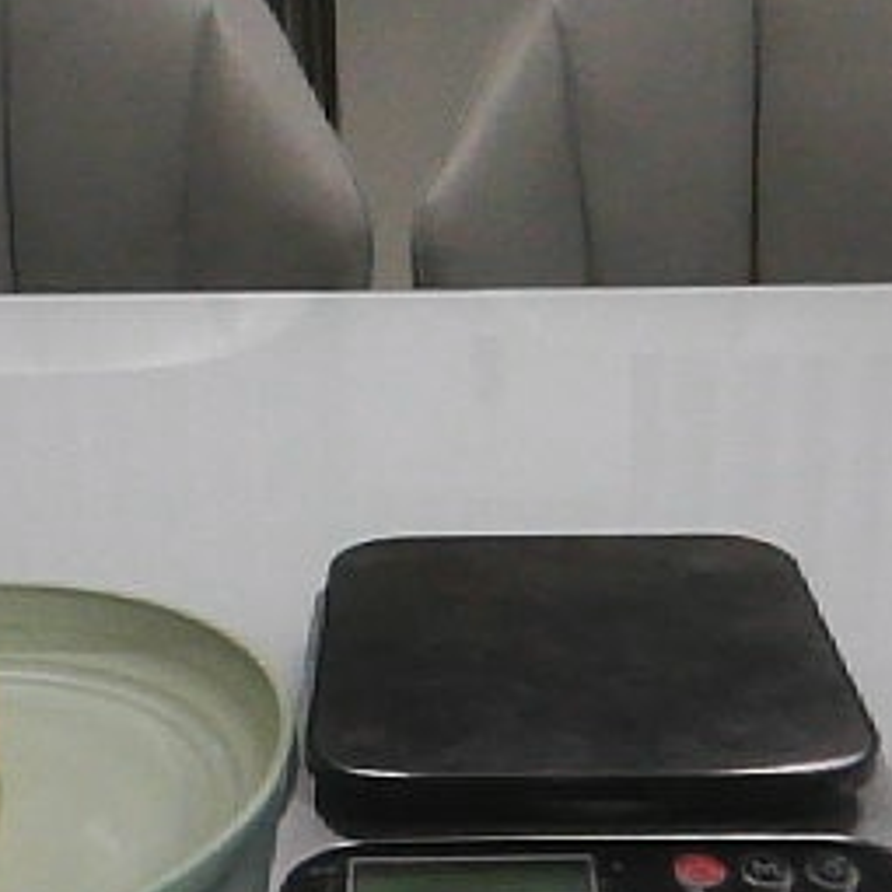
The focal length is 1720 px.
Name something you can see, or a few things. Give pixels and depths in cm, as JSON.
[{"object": "black electronic kitchen scale", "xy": [568, 778], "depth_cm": 39.7}]
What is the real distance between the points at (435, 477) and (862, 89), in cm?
65.6
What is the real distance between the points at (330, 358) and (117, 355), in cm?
10.5
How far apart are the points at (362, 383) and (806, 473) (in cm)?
23.3
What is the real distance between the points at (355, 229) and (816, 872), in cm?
81.6
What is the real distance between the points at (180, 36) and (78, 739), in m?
0.847
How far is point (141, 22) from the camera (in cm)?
120.3
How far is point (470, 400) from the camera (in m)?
0.786
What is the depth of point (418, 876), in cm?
38.4
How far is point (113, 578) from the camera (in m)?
0.606
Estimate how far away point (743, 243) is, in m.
1.223
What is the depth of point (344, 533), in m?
0.647
